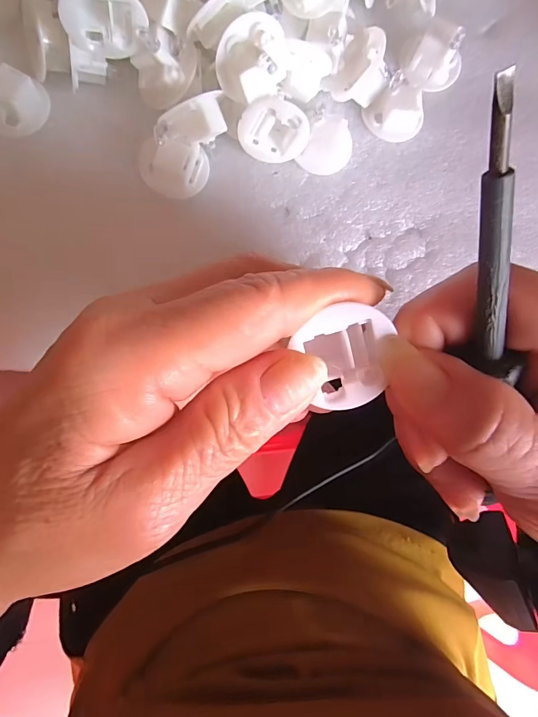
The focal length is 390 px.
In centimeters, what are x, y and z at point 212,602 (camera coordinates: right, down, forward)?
(-3.6, 15.7, 25.3)

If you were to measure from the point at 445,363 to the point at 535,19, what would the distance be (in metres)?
0.251

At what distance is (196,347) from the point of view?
0.093 meters

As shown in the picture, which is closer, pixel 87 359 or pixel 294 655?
pixel 87 359

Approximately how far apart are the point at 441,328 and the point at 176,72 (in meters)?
0.161

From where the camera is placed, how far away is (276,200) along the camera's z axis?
0.201 meters

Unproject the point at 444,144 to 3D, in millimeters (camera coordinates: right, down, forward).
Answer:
(94, -115, 212)

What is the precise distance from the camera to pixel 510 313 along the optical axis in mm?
103

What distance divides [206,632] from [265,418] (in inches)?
7.93

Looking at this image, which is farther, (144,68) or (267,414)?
(144,68)

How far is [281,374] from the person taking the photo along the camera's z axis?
0.103m

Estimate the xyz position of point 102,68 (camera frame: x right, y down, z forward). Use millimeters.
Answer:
(-76, -132, 180)

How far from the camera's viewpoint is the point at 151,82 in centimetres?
17.7

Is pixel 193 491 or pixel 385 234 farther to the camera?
pixel 385 234

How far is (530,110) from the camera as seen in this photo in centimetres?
22.2

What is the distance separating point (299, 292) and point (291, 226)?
111 mm

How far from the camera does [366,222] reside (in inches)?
8.12

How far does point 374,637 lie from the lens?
244 millimetres

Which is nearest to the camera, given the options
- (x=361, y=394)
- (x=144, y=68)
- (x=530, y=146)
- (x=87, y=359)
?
(x=87, y=359)

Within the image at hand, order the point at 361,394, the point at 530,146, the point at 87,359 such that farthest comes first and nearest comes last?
the point at 530,146 > the point at 361,394 > the point at 87,359

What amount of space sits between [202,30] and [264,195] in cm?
6.9

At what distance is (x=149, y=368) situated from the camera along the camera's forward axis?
0.089 metres

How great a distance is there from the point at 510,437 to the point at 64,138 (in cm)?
22.5
